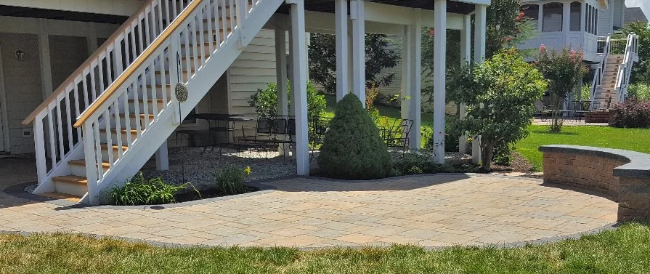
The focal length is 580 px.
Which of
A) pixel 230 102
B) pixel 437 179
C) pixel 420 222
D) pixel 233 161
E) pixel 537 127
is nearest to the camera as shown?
pixel 420 222

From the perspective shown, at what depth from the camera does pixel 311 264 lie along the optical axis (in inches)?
170

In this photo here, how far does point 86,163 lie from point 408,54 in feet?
24.4

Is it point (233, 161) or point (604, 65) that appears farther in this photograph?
point (604, 65)

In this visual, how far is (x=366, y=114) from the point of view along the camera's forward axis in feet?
29.6

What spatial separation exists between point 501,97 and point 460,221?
4.23 metres

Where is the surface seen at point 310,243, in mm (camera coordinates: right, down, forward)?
(-125, 920, 5015)

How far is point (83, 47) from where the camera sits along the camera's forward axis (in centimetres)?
1214

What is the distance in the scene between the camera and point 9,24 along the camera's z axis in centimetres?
985

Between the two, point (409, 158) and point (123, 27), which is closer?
point (123, 27)

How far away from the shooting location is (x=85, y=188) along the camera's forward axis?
7.11 metres

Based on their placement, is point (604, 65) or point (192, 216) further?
point (604, 65)

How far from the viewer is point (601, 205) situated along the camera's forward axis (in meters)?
6.64

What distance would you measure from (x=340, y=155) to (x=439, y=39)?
278cm

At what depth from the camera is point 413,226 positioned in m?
5.66

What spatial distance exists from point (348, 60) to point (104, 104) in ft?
25.0

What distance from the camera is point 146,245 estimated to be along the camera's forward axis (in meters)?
4.89

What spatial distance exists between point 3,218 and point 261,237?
2887 millimetres

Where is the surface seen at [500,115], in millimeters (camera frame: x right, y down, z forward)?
(2968, -356, 9817)

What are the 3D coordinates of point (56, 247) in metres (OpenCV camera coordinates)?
(-2.21, 0.91, 4.78)

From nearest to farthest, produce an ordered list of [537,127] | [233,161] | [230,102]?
[233,161] → [230,102] → [537,127]

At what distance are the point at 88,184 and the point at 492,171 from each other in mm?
6577

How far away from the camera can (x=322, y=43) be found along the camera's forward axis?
85.6ft
